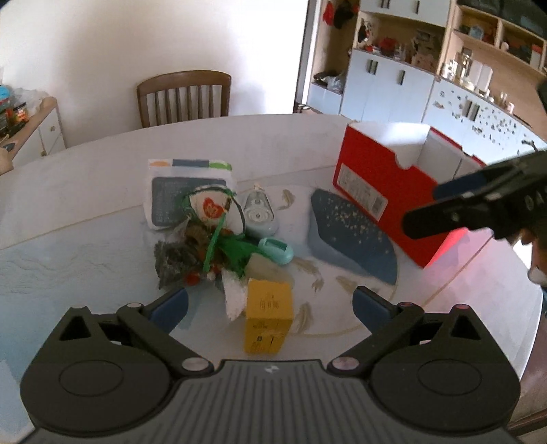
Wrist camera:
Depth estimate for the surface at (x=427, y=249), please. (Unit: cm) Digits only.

28.2

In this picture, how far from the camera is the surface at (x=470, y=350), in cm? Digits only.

4.9

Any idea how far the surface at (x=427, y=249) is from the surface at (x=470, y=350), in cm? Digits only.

27.2

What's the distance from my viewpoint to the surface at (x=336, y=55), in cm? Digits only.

266.7

